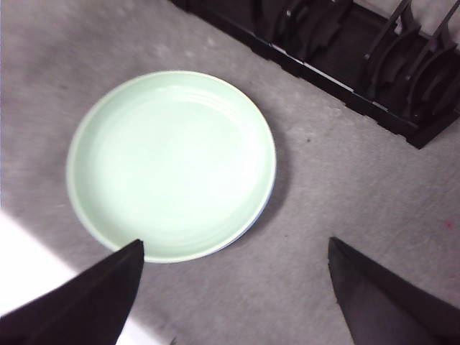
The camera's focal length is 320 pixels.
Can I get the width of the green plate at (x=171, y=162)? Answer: 210 mm.
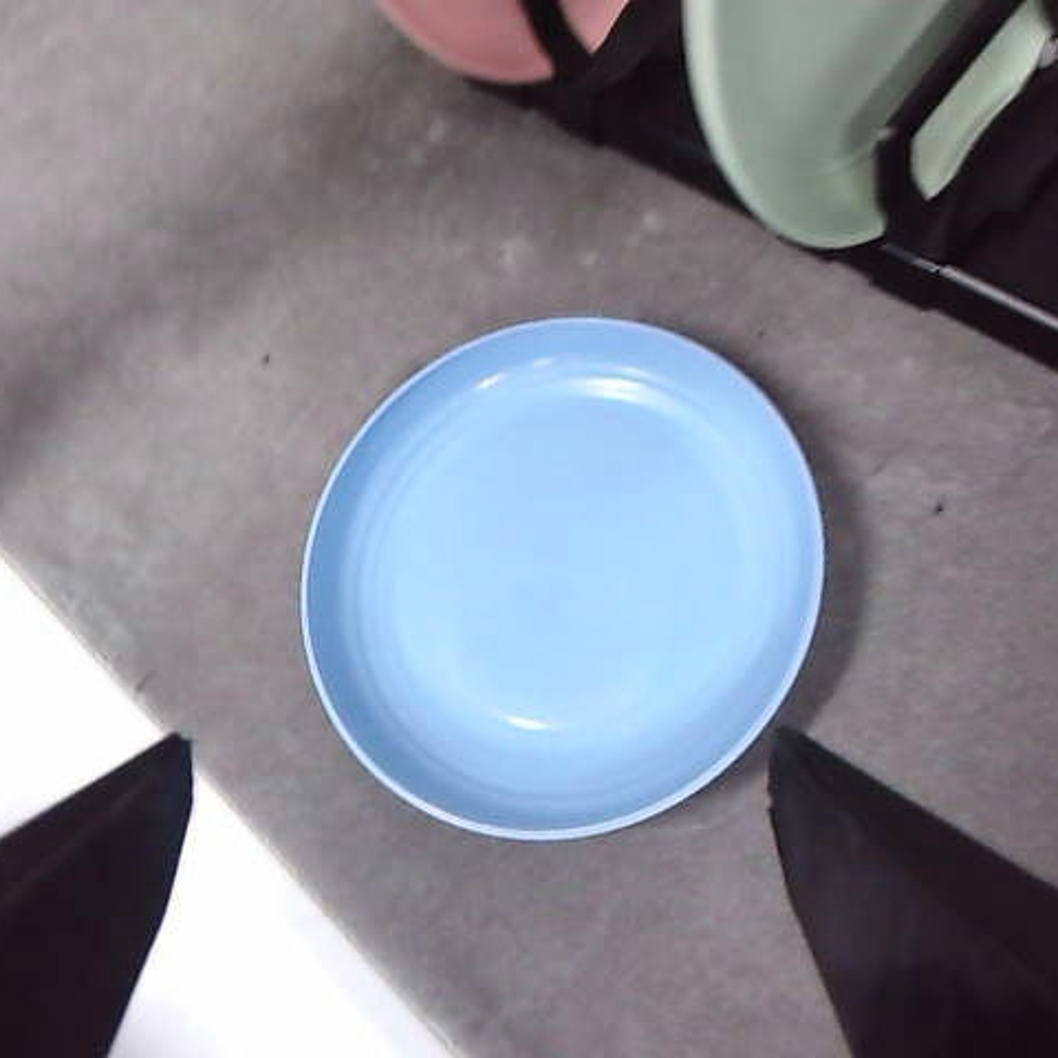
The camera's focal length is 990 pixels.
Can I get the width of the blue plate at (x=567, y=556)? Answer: 195 mm.
